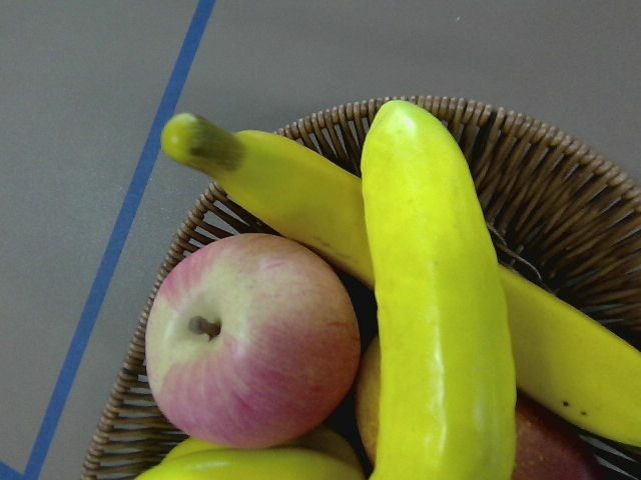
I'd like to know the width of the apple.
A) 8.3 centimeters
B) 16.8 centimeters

A

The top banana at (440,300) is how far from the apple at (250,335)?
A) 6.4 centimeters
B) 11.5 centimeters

A

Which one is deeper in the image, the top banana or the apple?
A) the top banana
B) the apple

B

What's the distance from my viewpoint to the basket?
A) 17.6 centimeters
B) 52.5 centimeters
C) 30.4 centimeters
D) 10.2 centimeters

A

